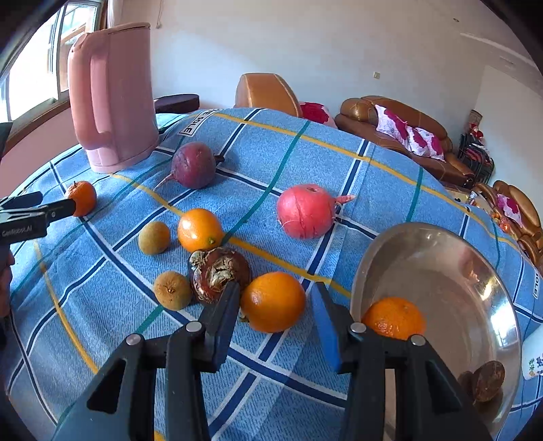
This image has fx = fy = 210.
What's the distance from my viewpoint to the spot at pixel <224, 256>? Estimated at 13.4 centimeters.
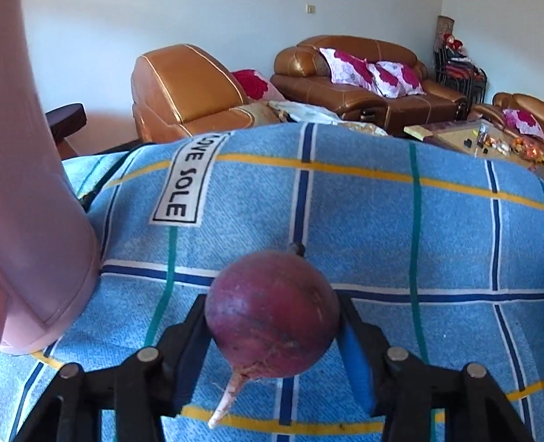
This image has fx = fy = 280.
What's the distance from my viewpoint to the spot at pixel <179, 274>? Estimated at 16.3 centimeters.
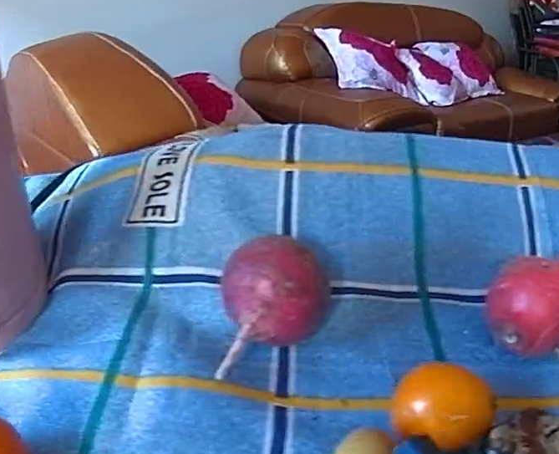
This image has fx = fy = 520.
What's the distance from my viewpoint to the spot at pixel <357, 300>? Estimated at 27.5 centimeters.
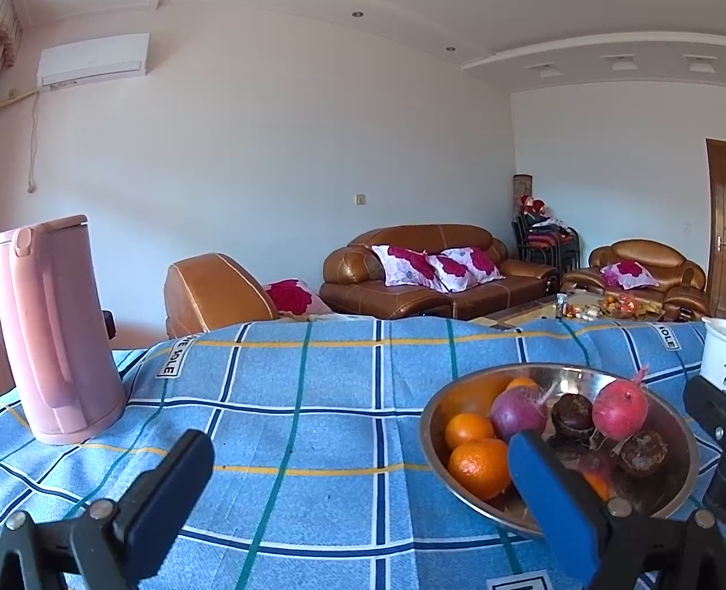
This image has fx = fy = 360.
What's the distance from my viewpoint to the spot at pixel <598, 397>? Estimated at 23.9 centimeters.
